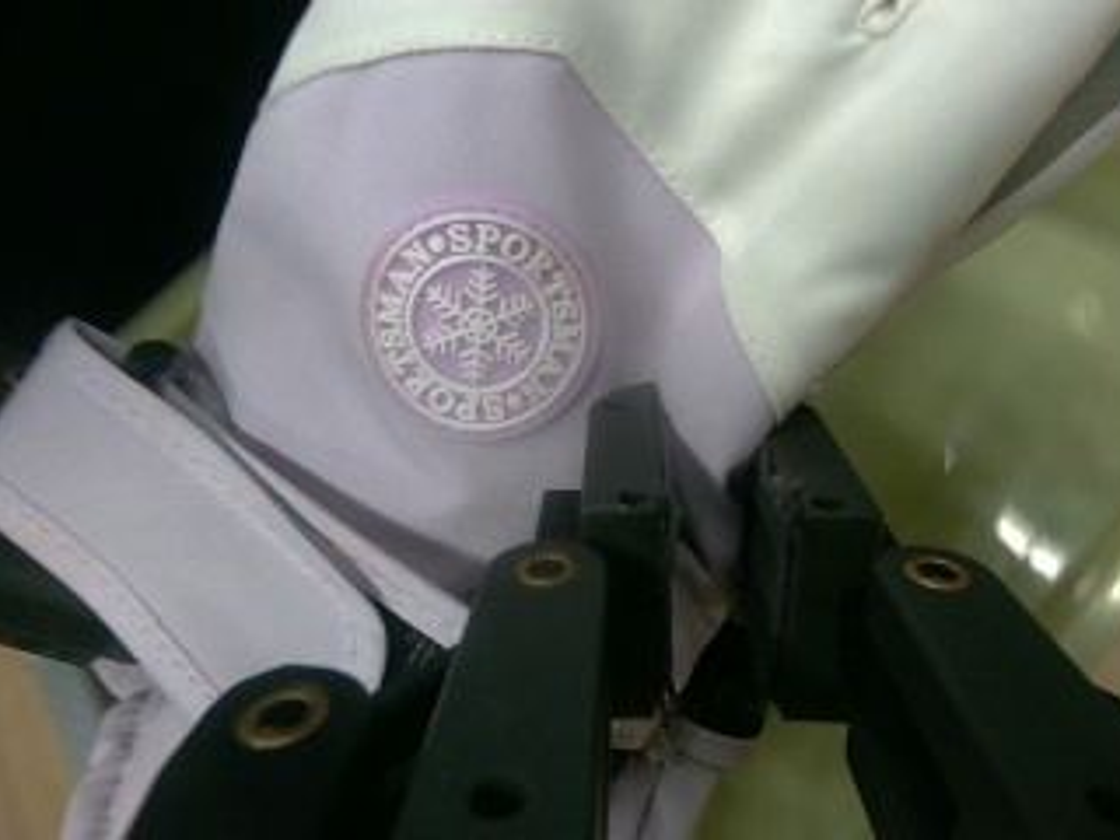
Prompt: How wide should I open the fingers to get around the snowflake badge located at x=481, y=327, in centimetres?
Response: 2.9 cm

Prompt: What's the distance from my viewpoint to the snowflake badge located at x=481, y=327?
A: 16.7 cm
B: 9.7 cm
C: 29.0 cm
D: 50.3 cm
Response: B

Prompt: For the log: distance between the snowflake badge located at x=481, y=327 and the glove located at x=579, y=201?
A: 4.0 cm
B: 2.0 cm
Response: B

